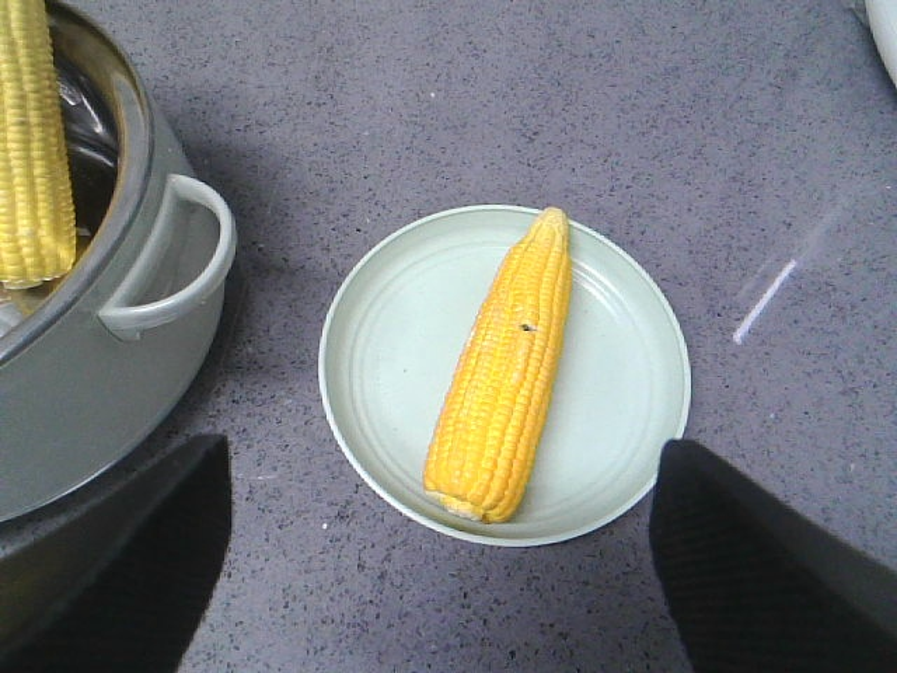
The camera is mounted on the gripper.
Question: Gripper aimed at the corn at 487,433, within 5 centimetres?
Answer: no

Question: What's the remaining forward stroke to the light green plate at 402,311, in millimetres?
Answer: Still 269 millimetres.

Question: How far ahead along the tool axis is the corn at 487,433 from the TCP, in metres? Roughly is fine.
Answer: It's 0.18 metres.

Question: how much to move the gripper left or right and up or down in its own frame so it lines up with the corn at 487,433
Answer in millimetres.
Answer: The sideways and vertical offset from the gripper's axis to the corn at 487,433 is 20 millimetres right and 97 millimetres down.

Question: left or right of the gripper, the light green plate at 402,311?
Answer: I'd say left.

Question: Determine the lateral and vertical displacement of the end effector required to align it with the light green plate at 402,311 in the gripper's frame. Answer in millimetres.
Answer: It's 23 millimetres left and 70 millimetres down in the gripper's frame.

